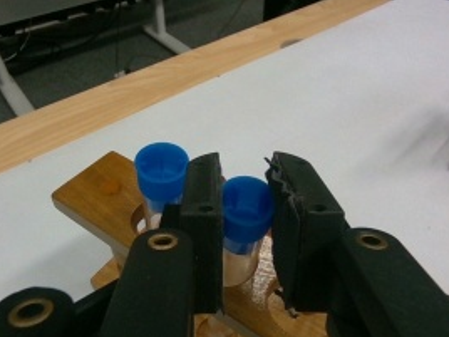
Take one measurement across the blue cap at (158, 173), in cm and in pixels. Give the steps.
True size ≈ 1.6 cm
Opposite edges: (154, 200), (164, 143)
Size in pixels = √((164 − 154)² + (200 − 143)²) = 58 px
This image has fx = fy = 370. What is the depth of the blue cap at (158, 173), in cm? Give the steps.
Distance = focal length × true size ÷ size in pixels = 370 × 1.6 ÷ 58 = 10.2 cm
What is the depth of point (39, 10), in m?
1.466
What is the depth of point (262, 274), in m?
0.111
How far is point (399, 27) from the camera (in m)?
0.467
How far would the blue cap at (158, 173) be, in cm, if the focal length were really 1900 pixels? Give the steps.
Distance = focal length × true size ÷ size in pixels = 1900 × 1.6 ÷ 58 = 52.4 cm
